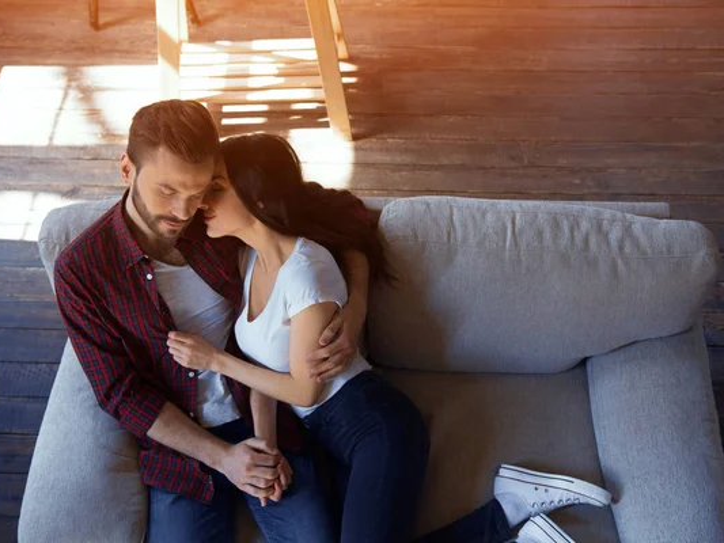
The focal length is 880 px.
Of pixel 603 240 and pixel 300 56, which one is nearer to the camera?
pixel 603 240

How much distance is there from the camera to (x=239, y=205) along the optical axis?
5.62 ft

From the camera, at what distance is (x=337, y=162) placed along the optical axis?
302 cm

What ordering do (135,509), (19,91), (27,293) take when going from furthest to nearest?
(19,91), (27,293), (135,509)

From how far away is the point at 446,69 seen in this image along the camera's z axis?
3310 mm

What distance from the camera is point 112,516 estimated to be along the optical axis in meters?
1.69

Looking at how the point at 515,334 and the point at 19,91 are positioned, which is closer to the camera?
the point at 515,334

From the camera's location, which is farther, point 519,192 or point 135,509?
point 519,192

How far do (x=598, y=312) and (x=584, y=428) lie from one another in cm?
27

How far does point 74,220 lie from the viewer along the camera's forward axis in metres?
1.88

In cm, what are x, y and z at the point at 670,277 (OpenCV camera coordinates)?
(65, 1, 186)

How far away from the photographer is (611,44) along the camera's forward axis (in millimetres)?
3409

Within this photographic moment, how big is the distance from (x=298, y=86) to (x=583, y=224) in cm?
145

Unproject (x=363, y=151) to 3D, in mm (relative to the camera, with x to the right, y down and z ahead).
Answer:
(5, -420, 3059)

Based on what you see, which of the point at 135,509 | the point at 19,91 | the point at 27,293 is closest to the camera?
the point at 135,509

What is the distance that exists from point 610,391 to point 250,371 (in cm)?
79

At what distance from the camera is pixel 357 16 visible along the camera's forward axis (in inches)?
137

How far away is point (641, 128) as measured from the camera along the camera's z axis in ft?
10.3

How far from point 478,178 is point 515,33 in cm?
78

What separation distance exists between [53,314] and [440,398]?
130 cm

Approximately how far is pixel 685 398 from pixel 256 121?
186 centimetres

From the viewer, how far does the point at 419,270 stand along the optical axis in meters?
1.90

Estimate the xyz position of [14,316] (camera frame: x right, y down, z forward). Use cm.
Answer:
(-106, 14, 264)
